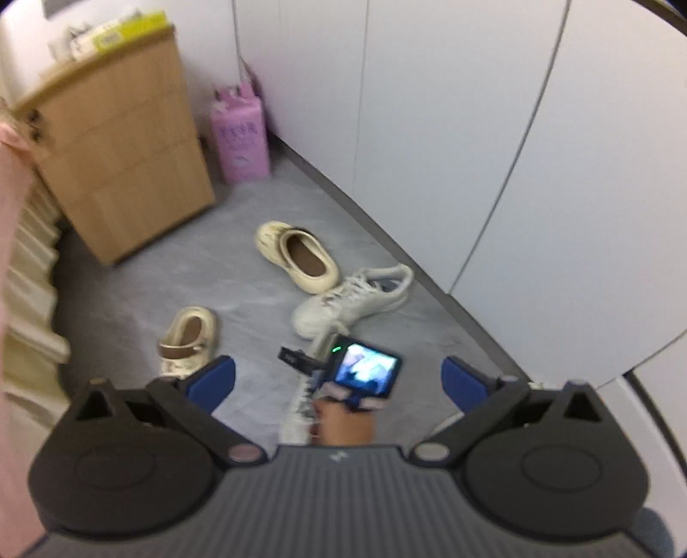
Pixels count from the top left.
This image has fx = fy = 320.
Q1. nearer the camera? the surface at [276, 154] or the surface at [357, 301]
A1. The surface at [357, 301].

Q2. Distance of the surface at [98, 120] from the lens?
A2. 47.3cm.

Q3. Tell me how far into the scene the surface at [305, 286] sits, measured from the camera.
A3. 72.4cm.

